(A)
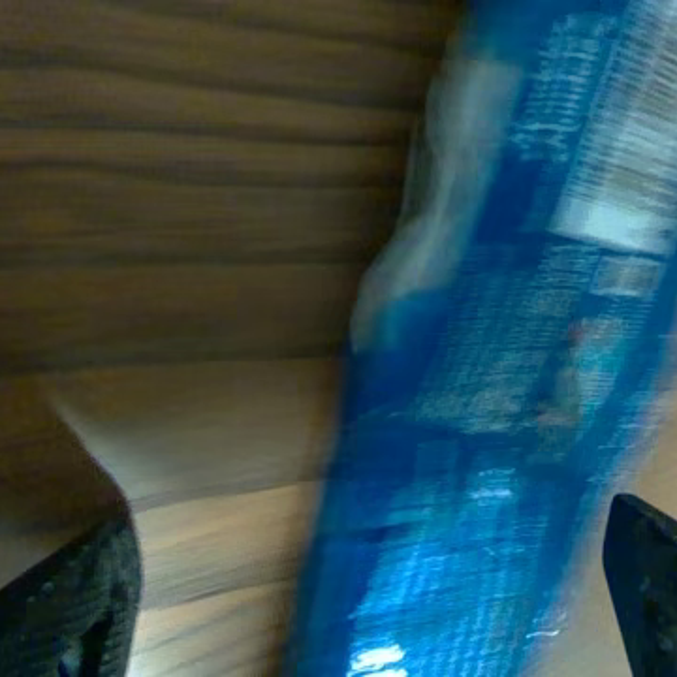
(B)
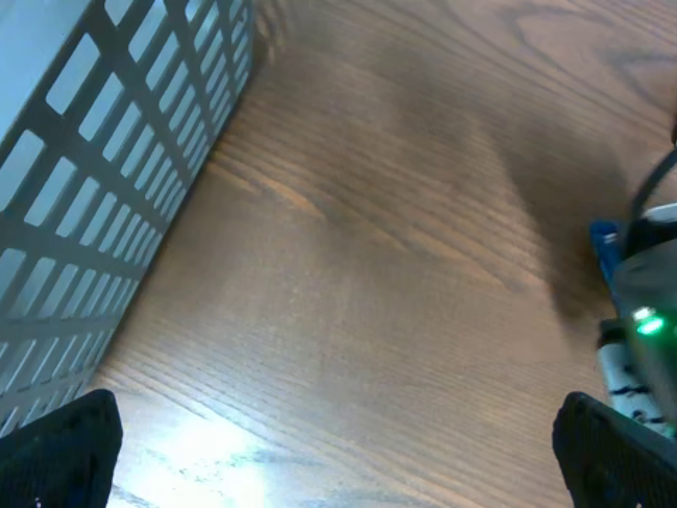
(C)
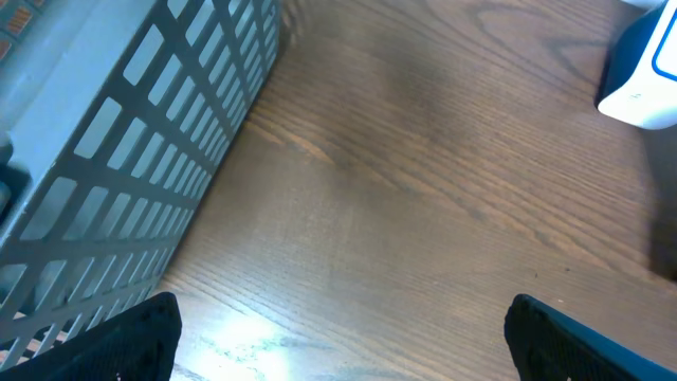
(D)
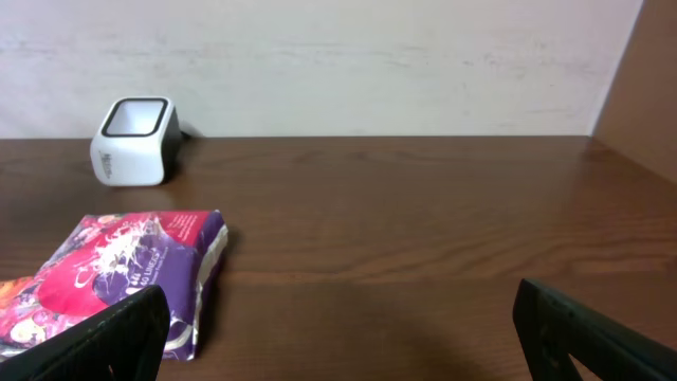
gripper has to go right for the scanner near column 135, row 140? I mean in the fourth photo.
Nope.
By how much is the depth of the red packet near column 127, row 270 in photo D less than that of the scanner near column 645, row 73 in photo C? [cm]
12.0 centimetres.
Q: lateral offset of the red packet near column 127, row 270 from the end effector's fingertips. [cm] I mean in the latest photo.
Left by 14.8 centimetres.
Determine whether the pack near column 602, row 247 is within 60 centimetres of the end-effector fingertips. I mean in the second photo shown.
Yep.
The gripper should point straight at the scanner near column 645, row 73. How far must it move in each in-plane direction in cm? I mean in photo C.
Right by 32.4 centimetres, then up by 2.5 centimetres.
